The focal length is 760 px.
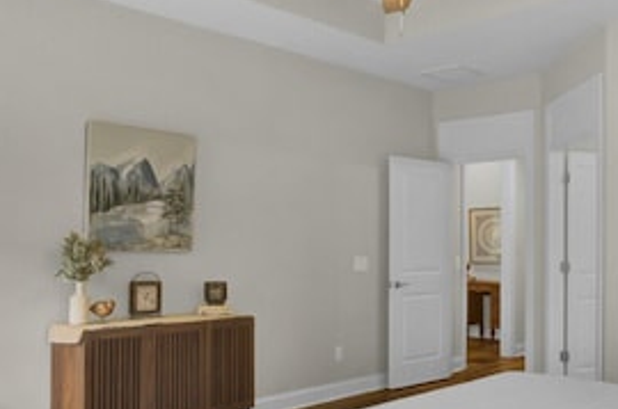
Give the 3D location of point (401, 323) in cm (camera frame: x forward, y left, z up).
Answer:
(623, -77, -98)

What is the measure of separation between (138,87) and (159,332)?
1.49m

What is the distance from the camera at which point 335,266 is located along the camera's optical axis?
5810mm

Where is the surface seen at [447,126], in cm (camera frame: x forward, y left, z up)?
(667, -123, 69)

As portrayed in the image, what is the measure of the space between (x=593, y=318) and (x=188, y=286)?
282 cm

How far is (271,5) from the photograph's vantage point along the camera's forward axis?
4543 millimetres

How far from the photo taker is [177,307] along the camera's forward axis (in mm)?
4794

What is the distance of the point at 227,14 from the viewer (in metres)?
4.68

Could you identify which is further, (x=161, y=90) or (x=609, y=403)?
(x=161, y=90)

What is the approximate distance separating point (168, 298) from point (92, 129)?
114 cm

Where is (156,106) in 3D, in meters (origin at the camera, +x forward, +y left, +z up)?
(4.73, 0.94, 0.61)

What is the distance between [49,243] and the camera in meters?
4.22

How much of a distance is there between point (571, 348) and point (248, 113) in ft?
9.55

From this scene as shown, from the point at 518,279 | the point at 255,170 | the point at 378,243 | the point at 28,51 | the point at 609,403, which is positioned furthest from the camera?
the point at 518,279

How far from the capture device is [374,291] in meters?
6.15

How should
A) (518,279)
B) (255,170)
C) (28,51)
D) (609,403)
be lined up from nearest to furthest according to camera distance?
(609,403) < (28,51) < (255,170) < (518,279)

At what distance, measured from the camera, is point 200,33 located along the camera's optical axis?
16.3 feet

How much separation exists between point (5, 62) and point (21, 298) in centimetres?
126

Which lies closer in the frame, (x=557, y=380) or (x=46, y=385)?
(x=557, y=380)

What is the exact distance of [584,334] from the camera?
5.45m

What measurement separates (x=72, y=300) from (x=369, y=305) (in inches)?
104

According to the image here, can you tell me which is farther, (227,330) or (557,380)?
(227,330)

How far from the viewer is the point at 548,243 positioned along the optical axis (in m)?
5.64
